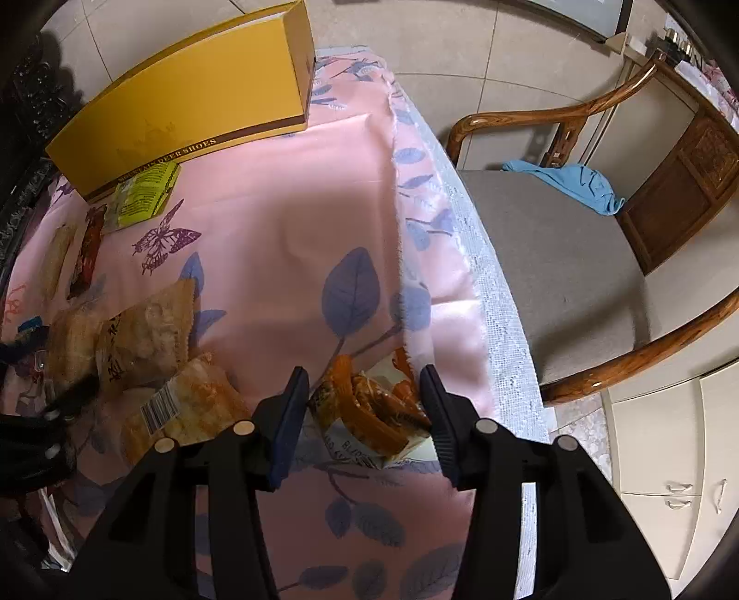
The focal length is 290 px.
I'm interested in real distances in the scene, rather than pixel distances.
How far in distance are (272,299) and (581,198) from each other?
714mm

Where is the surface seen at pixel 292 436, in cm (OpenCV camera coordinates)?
(-2.5, 4.5, 8.5)

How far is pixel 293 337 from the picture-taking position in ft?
0.482

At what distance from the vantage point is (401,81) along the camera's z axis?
46.2 centimetres

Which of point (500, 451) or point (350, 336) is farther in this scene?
point (350, 336)

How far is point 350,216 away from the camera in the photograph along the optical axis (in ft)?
0.590

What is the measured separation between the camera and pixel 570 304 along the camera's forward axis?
407 millimetres

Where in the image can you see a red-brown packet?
(86, 254)

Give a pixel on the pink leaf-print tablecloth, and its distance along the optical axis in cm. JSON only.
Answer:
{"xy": [287, 231], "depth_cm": 17.8}

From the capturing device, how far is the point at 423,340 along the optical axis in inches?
5.54

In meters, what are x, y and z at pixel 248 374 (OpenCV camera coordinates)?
(-0.063, 0.038, 0.138)

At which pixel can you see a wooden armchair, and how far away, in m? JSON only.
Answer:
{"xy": [578, 259], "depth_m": 0.446}

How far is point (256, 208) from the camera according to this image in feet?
0.619

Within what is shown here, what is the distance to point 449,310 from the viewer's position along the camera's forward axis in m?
0.148

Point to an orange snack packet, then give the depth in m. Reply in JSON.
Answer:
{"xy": [370, 411], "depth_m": 0.098}

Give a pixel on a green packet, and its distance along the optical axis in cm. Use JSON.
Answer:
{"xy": [141, 194], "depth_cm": 19.1}

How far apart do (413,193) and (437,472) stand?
0.172 meters

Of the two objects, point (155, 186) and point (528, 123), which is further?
point (528, 123)

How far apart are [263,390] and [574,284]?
1.742 feet

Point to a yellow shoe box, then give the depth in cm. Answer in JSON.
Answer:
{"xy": [185, 102], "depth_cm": 16.6}

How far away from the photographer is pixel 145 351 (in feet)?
0.406

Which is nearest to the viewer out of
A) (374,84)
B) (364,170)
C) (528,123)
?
(364,170)

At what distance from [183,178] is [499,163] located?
31.89 inches
